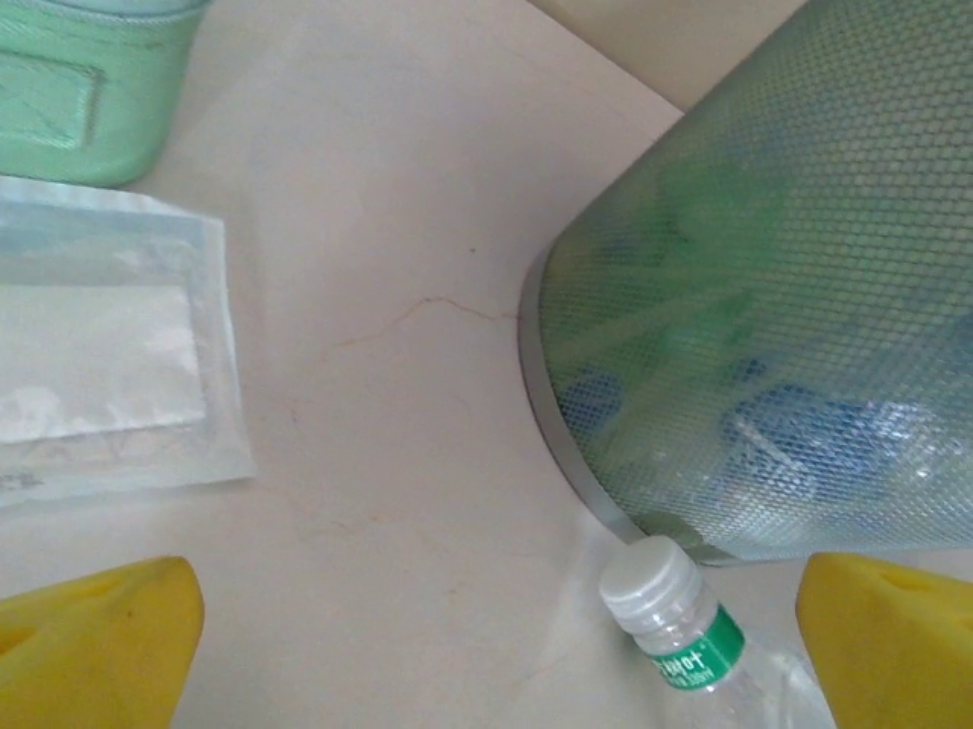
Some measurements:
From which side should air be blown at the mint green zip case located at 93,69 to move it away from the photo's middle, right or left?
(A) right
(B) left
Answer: (A) right
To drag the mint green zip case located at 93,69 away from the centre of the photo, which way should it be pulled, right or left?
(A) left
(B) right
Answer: (A) left
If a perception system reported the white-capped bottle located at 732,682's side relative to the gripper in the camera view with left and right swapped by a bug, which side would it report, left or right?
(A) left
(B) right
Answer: (A) left
